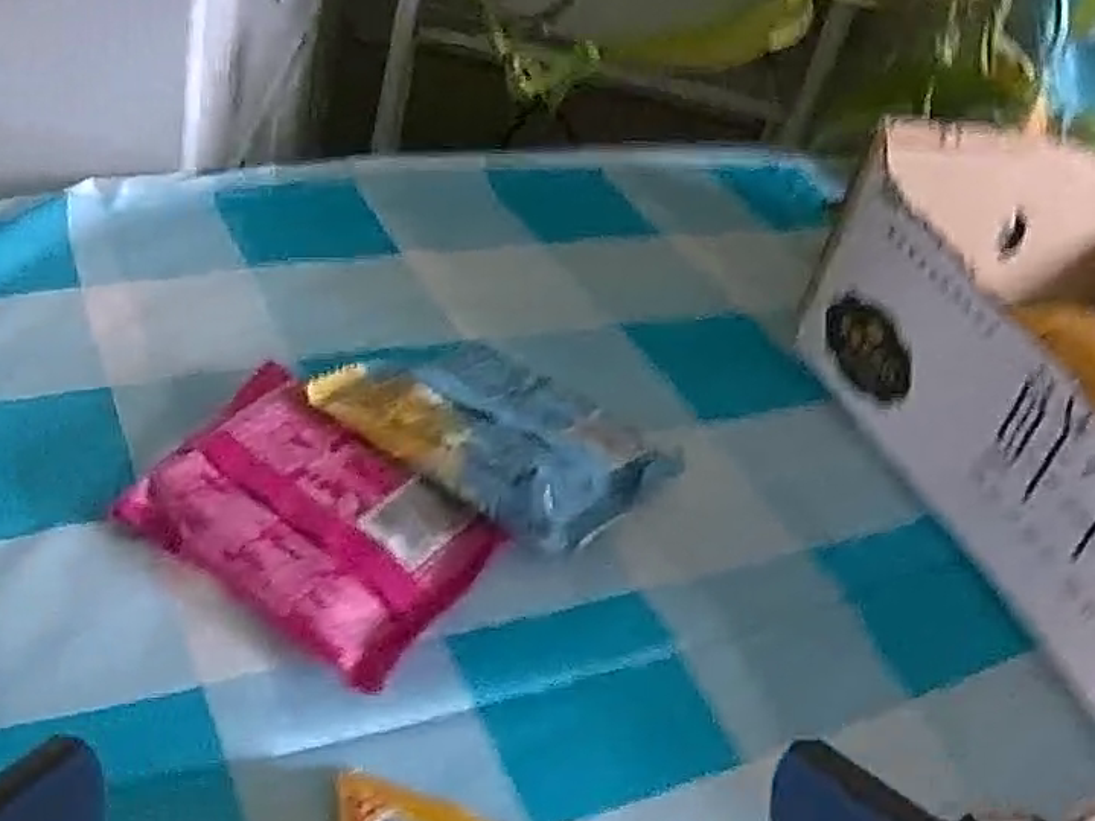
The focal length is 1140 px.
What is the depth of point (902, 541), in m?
0.315
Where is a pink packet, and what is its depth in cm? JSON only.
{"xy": [312, 529], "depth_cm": 26.3}
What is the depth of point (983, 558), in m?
0.307
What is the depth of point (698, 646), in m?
0.274
